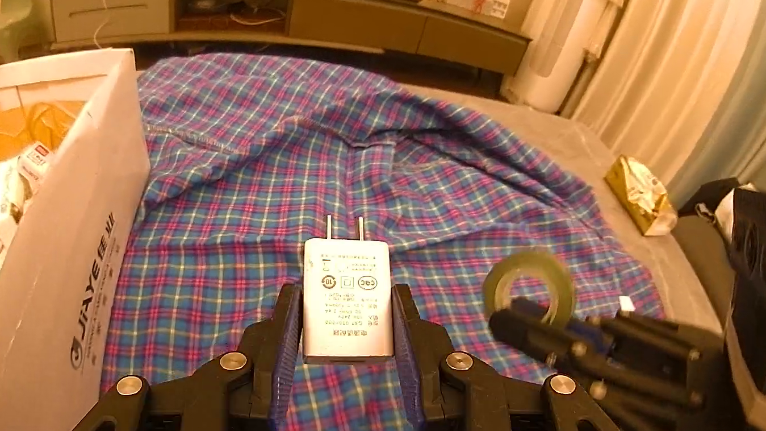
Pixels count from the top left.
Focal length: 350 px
nearer of the white box seen at (x=64, y=259) and the plaid cloth seen at (x=325, y=145) = the white box
the white charger seen at (x=348, y=299) width estimate = 30 mm
the plaid cloth seen at (x=325, y=145) → the white box seen at (x=64, y=259) length = 267 mm
